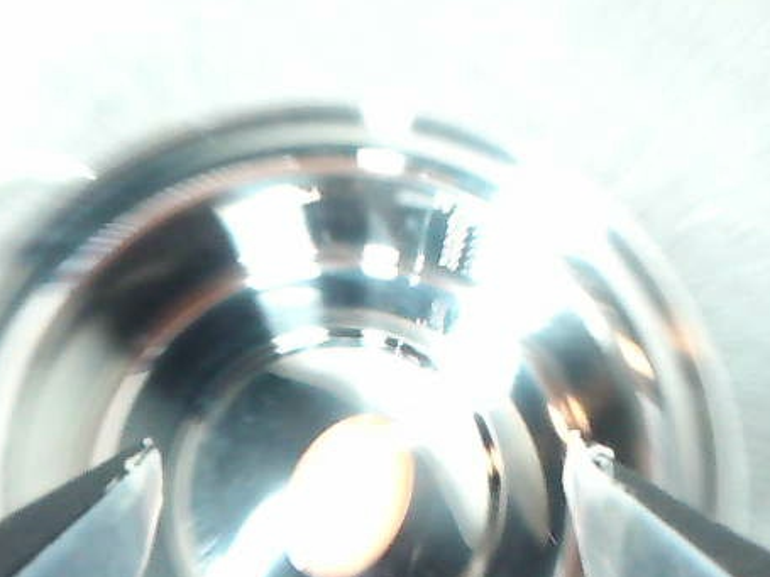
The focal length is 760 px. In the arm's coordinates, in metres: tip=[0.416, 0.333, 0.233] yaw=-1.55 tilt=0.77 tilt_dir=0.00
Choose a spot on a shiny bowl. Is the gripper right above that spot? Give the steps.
Shiny bowl: at (357, 315)
Going straight down, the gripper lands at: (360, 562)
Gap right in the picture ≈ -0.005 m
Gap up in the picture ≈ 0.104 m
Picture right, in the arm's axes = (cos(yaw), sin(yaw)) = (cos(-1.55), sin(-1.55)) = (0.021, -1.000)
Picture up, in the arm's axes = (-sin(yaw), cos(yaw)) = (1.000, 0.021)
Move = gap right × picture right + gap up × picture up = -0.005 × (0.021, -1.000) + 0.104 × (1.000, 0.021) = (0.104, 0.007) m
Goal = tip + move = (0.416, 0.333) + (0.104, 0.007) = (0.520, 0.340) m
Distance to move = √(0.104² + 0.007²) = 0.104 m
Lined up (within 0.02 m)? 0.104 ≥ 0.02, so no
